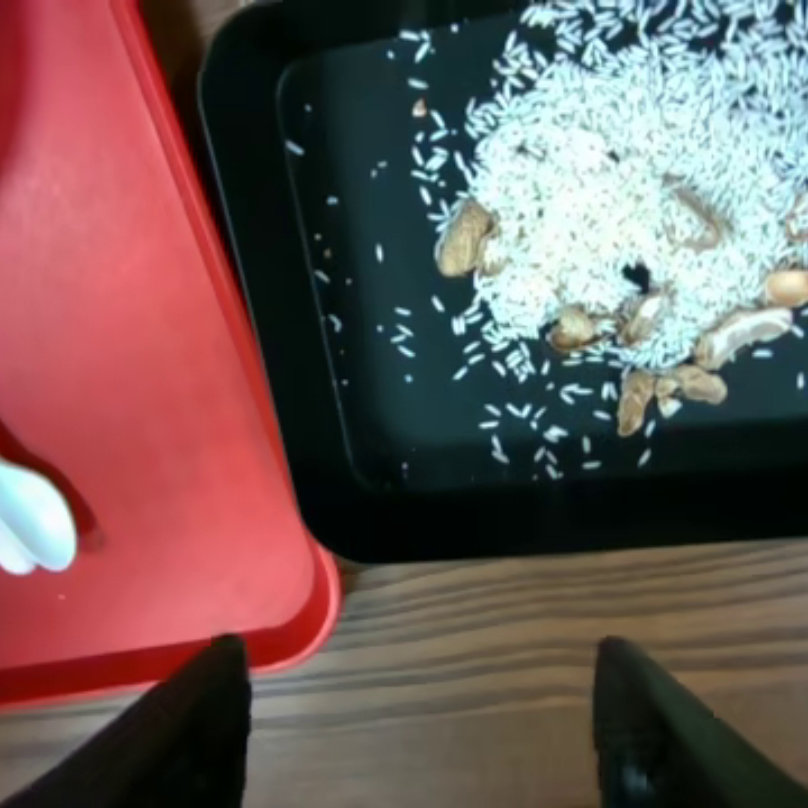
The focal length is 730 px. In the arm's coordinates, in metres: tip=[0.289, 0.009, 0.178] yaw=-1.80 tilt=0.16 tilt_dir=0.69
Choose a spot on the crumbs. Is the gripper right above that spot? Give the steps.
Crumbs: at (652, 205)
Going straight down, the gripper lands at: (484, 336)
Error right in the image ≈ 0.054 m
Error up in the image ≈ 0.047 m
Image right, in the arm's axes = (cos(yaw), sin(yaw)) = (cos(-1.80), sin(-1.80)) = (-0.227, -0.974)
Image up, in the arm's axes = (-sin(yaw), cos(yaw)) = (0.974, -0.227)
Move = error right × image right + error up × image up = 0.054 × (-0.227, -0.974) + 0.047 × (0.974, -0.227) = (0.034, -0.063) m
Target = tip + move = (0.289, 0.009) + (0.034, -0.063) = (0.323, -0.054) m
Length of the move = √(0.034² + (-0.063)²) = 0.072 m
Lined up (within 0.02 m)? 0.072 ≥ 0.02, so no
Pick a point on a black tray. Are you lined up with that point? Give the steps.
Black tray: at (250, 270)
Going straight down, the gripper lands at: (484, 336)
Error right in the image ≈ -0.075 m
Error up in the image ≈ 0.028 m
Image right, in the arm's axes = (cos(yaw), sin(yaw)) = (cos(-1.80), sin(-1.80)) = (-0.227, -0.974)
Image up, in the arm's axes = (-sin(yaw), cos(yaw)) = (0.974, -0.227)
Move = error right × image right + error up × image up = -0.075 × (-0.227, -0.974) + 0.028 × (0.974, -0.227) = (0.044, 0.067) m
Target = tip + move = (0.289, 0.009) + (0.044, 0.067) = (0.333, 0.076) m
Length of the move = √(0.044² + 0.067²) = 0.080 m
Lined up (within 0.02 m)? 0.080 ≥ 0.02, so no
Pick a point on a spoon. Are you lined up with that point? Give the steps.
Spoon: at (25, 515)
Going straight down, the gripper lands at: (484, 336)
Error right in the image ≈ -0.198 m
Error up in the image ≈ -0.086 m
Image right, in the arm's axes = (cos(yaw), sin(yaw)) = (cos(-1.80), sin(-1.80)) = (-0.227, -0.974)
Image up, in the arm's axes = (-sin(yaw), cos(yaw)) = (0.974, -0.227)
Move = error right × image right + error up × image up = -0.198 × (-0.227, -0.974) + (-0.086) × (0.974, -0.227) = (-0.039, 0.212) m
Target = tip + move = (0.289, 0.009) + (-0.039, 0.212) = (0.250, 0.221) m
Length of the move = √((-0.039)² + 0.212²) = 0.216 m
Lined up (within 0.02 m)? 0.216 ≥ 0.02, so no
